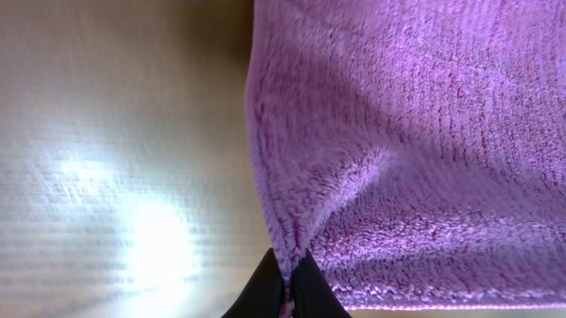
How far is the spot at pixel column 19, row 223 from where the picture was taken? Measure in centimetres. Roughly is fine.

14 centimetres

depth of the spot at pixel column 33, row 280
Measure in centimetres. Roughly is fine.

15 centimetres

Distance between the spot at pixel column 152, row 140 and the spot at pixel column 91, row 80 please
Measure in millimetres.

38 millimetres

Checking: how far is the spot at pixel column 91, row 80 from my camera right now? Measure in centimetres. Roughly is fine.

13 centimetres

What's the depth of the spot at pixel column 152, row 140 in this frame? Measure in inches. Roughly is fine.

6 inches

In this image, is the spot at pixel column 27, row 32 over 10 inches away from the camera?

no

